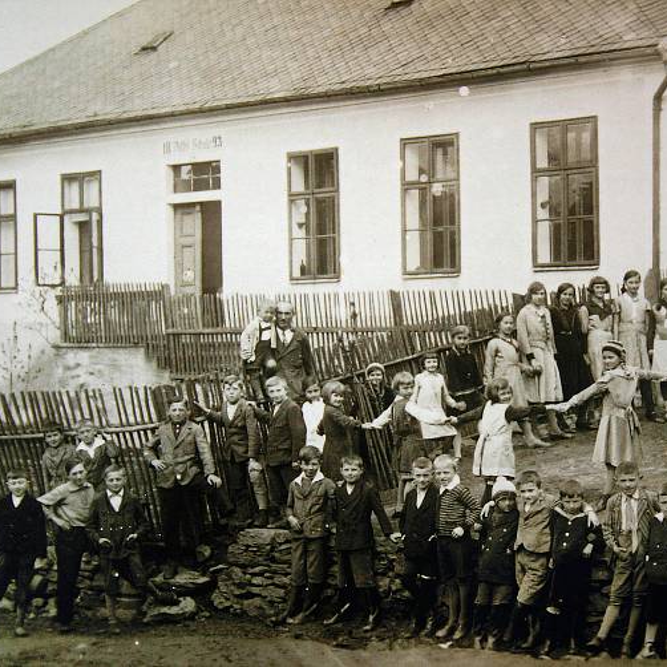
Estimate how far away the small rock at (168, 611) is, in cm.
735.2
